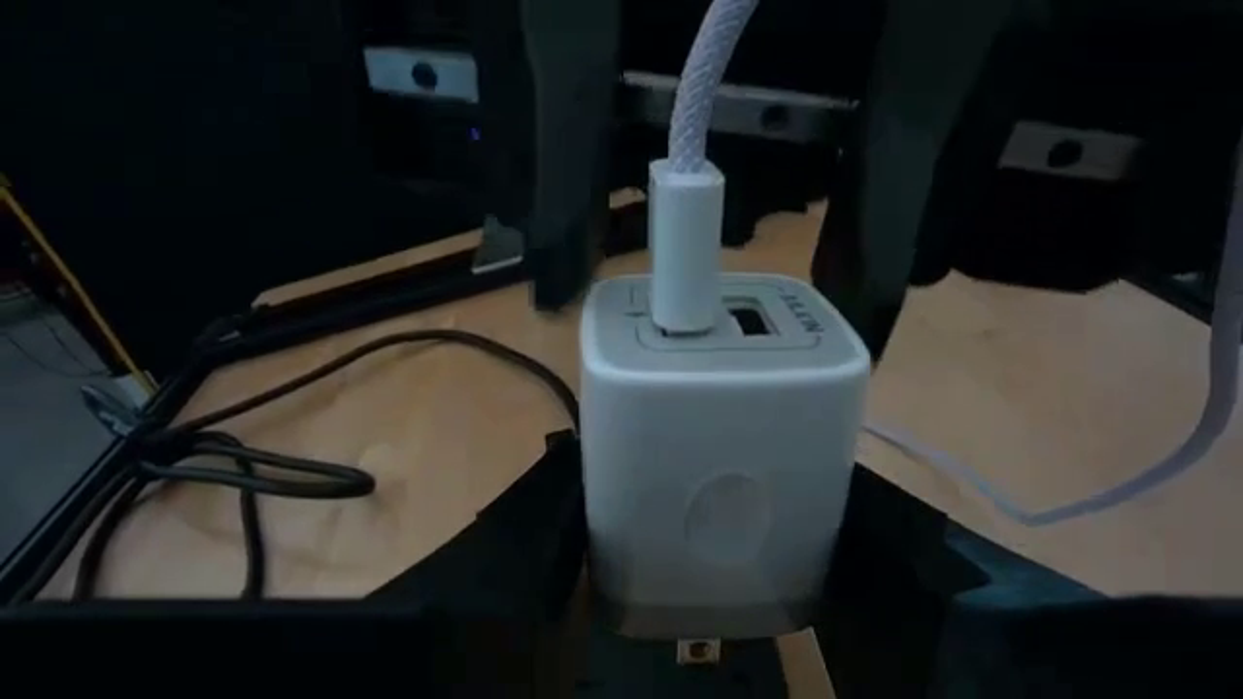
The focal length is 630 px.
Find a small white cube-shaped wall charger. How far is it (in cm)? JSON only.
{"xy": [719, 459], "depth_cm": 6.9}
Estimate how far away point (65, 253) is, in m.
1.120
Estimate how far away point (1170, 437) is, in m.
0.288
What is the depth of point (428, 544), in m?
0.343
